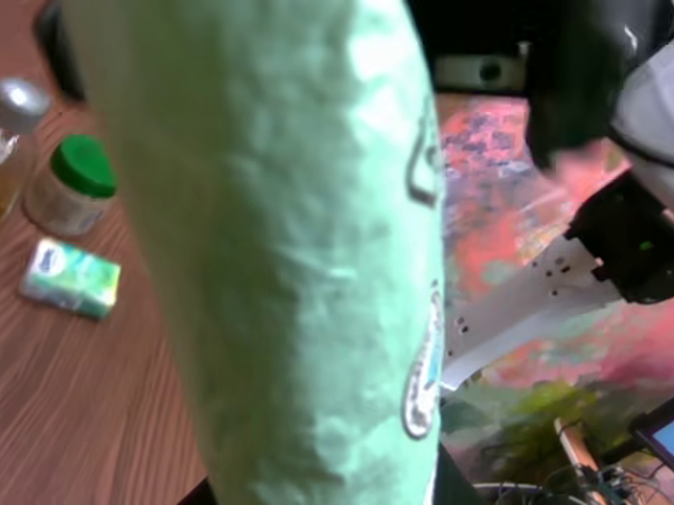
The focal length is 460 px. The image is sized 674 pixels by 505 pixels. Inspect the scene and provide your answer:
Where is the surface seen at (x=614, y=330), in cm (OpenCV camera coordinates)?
(75.3, 21.2, 123.7)

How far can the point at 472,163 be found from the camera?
96.0 centimetres

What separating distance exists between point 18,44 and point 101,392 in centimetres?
48.9

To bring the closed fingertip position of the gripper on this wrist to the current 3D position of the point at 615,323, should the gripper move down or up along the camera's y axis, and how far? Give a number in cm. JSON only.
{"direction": "down", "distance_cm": 15.7}

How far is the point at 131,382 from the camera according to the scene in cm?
41.1

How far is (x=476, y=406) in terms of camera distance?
55.21 inches

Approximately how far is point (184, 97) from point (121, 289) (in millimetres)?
466

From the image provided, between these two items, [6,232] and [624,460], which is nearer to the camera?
[6,232]

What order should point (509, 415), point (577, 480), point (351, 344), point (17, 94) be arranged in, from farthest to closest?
1. point (509, 415)
2. point (577, 480)
3. point (17, 94)
4. point (351, 344)

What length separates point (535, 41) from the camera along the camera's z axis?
0.127 metres

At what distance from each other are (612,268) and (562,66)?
0.302 metres

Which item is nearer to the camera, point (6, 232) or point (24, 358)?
point (24, 358)

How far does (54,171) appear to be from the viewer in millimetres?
408

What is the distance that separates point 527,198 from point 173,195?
1.059 meters

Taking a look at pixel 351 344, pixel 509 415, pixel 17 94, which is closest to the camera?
pixel 351 344

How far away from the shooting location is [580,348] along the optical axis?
1.273 meters

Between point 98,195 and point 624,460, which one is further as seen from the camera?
point 624,460

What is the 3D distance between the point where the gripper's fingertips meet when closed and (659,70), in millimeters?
275

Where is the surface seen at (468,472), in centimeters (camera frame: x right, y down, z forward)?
(45.6, 76.4, 158.0)

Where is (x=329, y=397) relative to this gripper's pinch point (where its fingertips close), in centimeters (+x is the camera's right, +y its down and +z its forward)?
(0.1, -1.5, -3.5)

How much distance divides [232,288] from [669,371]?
1.637m

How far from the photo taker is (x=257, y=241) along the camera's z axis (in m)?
0.055

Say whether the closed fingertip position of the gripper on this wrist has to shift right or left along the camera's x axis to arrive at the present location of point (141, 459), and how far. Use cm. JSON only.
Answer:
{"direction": "left", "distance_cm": 16.1}

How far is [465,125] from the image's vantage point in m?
0.914

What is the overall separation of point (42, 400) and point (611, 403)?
1542 mm

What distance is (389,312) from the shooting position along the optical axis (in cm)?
6.2

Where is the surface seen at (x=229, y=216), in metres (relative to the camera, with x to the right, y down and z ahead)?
(-0.013, -0.004, 0.055)
